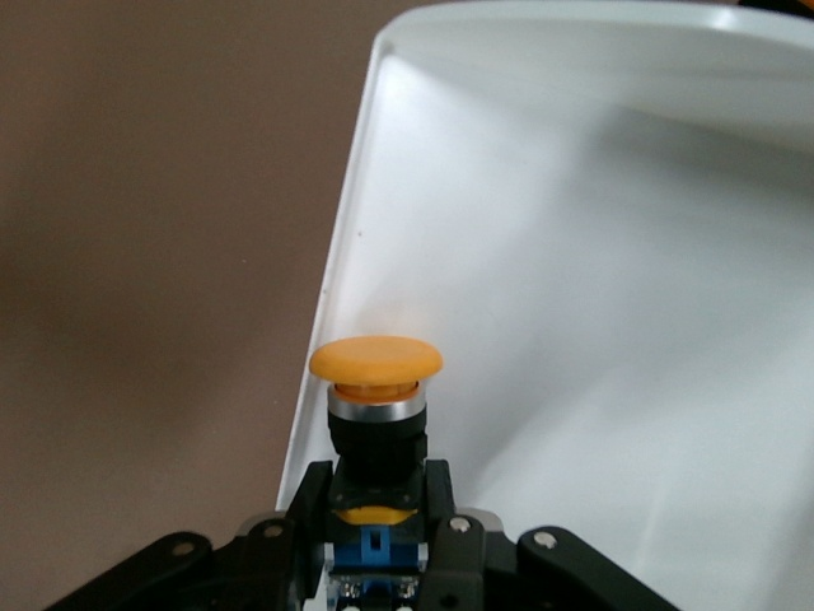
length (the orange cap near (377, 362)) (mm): 36
